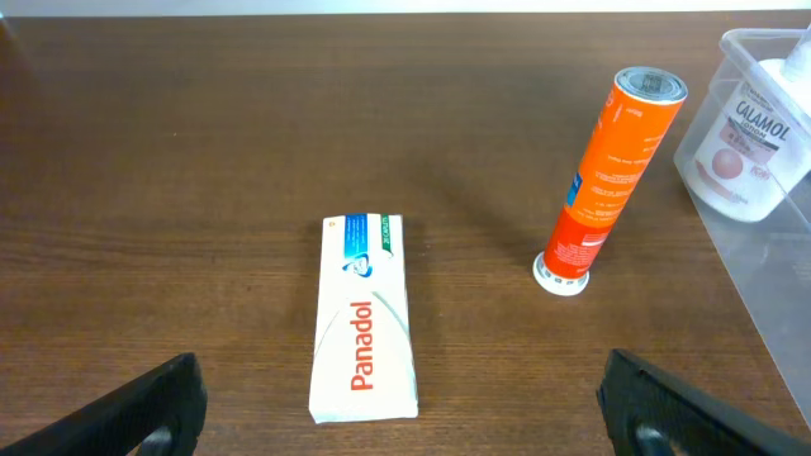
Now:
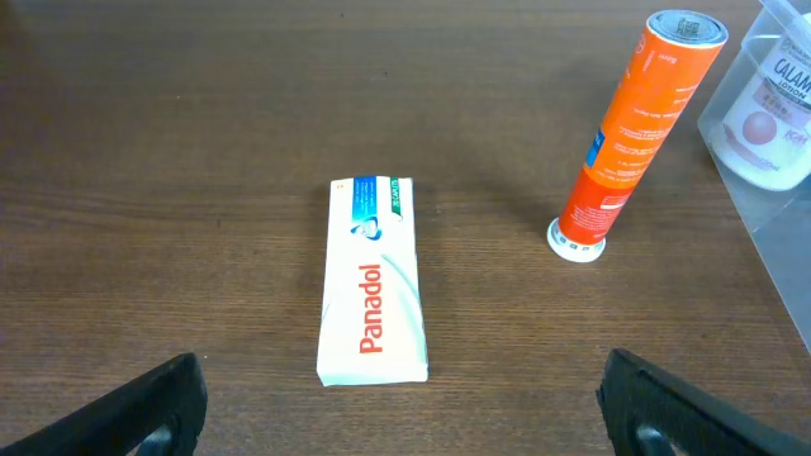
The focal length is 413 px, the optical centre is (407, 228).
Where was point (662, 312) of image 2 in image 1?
[644, 344]
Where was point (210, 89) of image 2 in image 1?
[206, 126]
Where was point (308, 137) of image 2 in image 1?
[301, 173]
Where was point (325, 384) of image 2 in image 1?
[316, 421]
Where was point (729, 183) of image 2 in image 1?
[704, 215]
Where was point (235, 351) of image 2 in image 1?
[227, 389]
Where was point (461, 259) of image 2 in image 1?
[450, 293]
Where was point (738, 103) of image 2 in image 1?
[706, 140]
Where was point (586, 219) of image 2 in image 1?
[568, 255]
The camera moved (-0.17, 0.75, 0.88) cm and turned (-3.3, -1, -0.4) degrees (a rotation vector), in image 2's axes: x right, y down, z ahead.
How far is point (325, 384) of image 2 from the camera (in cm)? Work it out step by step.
In image 1: (316, 421)
Lens distortion: small
Corrected for the turn = (316, 421) rotated by (3.3, 1, 0.4) degrees = (324, 392)
Shift in y = 392 − 384 = 8 px, too small to triangulate
Depth ≈ 20.0 cm
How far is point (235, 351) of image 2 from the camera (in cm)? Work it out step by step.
In image 1: (227, 389)
Lens distortion: small
Corrected for the turn = (227, 389) rotated by (3.3, 1, 0.4) degrees = (238, 360)
Shift in y = 360 − 351 = 9 px, too small to triangulate
Depth ≈ 22.0 cm
